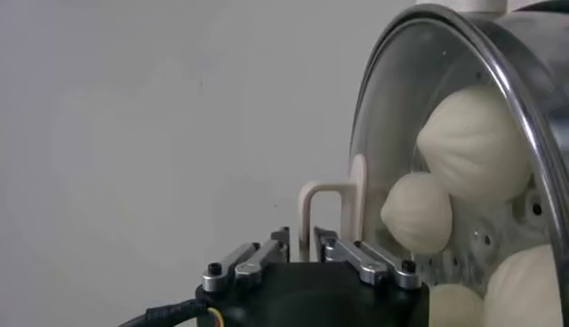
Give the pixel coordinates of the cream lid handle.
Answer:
(358, 195)

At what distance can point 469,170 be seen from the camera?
17.5cm

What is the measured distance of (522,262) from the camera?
0.436 feet

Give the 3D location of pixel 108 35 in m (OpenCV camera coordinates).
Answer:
(-0.312, -0.228, 0.504)

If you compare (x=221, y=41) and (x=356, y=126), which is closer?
(x=356, y=126)

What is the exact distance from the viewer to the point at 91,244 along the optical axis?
22.02 inches

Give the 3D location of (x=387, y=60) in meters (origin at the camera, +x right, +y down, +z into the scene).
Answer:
(0.079, -0.083, 0.229)

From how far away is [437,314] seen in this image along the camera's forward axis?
21.3cm

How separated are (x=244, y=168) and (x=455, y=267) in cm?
37.5

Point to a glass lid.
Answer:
[391,134]

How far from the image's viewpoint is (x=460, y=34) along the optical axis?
12.1 cm

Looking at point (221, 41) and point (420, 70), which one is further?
point (221, 41)

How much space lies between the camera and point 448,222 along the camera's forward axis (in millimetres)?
244

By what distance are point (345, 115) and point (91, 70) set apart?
45.8 centimetres

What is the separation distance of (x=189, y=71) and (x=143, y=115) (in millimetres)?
116

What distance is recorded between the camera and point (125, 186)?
54.2cm

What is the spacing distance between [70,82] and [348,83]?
1.617 ft

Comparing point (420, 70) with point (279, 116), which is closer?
point (420, 70)

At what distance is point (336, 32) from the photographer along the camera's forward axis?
1.639 ft
